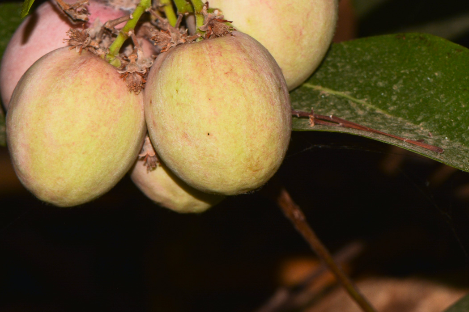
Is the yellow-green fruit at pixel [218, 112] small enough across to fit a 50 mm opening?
yes

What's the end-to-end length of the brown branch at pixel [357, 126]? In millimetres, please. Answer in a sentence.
Tip to tip, the brown branch at pixel [357, 126] measures about 30 mm.

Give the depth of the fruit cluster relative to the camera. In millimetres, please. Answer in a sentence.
The camera sees the fruit cluster at a depth of 147 mm.

